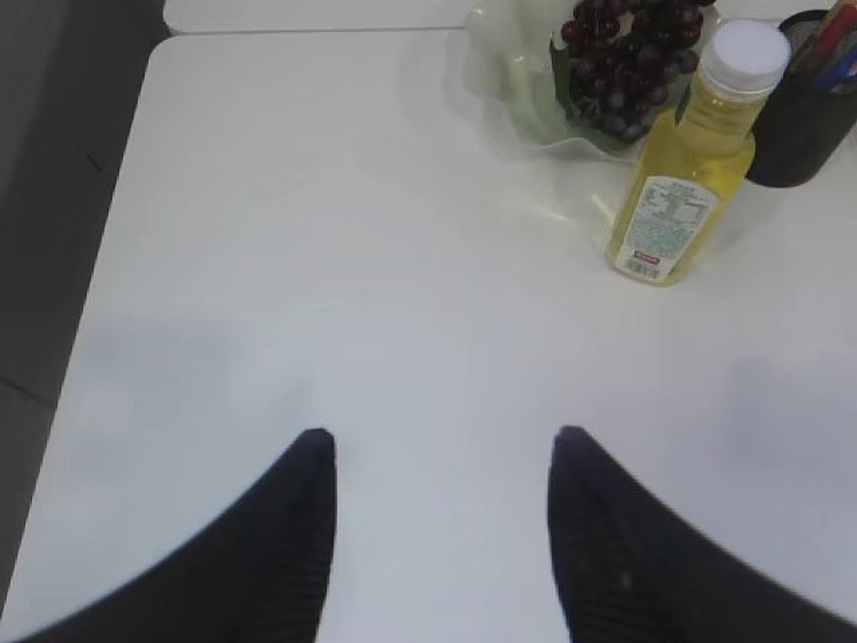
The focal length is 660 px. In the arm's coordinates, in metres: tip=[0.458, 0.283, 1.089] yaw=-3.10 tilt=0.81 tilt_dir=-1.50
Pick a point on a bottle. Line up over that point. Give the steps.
Bottle: pixel (700, 150)
Where the gripper would land: (449, 572)
Gap right in the image ≈ 0.141 m
Gap up in the image ≈ 0.210 m
Image right, in the arm's axes = (cos(yaw), sin(yaw)) = (cos(-3.10), sin(-3.10)) = (-0.999, -0.042)
Image up, in the arm's axes = (-sin(yaw), cos(yaw)) = (0.042, -0.999)
Move = gap right · image right + gap up · image up = 0.141 · (-0.999, -0.042) + 0.210 · (0.042, -0.999) = (-0.132, -0.216) m
Target = tip + move = (0.458, 0.283) + (-0.132, -0.216) = (0.326, 0.067) m
Length of the move = √((-0.132)² + (-0.216)²) = 0.253 m
Lined up before moving (within 0.02 m)? 0.253 ≥ 0.02, so no
